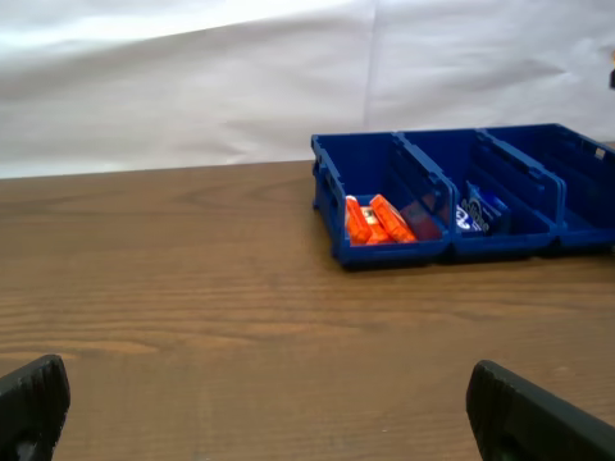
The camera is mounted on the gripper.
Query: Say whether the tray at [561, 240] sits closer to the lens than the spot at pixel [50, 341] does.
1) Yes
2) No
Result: 2
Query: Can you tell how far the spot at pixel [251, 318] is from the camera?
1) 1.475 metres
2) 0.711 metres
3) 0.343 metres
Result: 3
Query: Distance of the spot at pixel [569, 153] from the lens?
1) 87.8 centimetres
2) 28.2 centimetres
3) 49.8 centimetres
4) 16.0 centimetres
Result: 3
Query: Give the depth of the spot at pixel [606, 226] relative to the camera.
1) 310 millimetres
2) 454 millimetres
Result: 2
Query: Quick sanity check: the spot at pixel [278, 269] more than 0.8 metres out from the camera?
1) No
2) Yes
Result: 1
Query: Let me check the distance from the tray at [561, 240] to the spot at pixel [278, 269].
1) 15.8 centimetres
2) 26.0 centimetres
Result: 2
